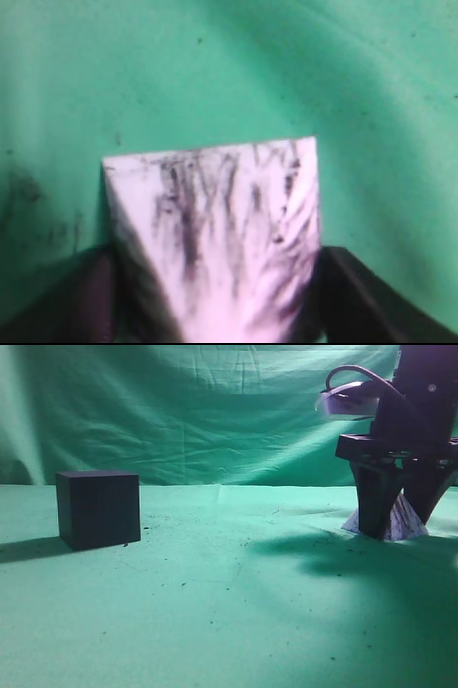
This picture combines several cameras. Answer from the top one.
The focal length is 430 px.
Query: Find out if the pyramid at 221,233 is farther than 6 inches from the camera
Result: No
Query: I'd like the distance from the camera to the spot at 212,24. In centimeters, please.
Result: 11.4 centimeters
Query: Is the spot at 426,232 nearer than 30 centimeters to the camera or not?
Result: Yes
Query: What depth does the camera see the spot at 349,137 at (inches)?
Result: 4.8 inches
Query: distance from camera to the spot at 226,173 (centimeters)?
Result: 10.9 centimeters
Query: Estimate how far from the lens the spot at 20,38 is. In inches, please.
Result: 4.4 inches
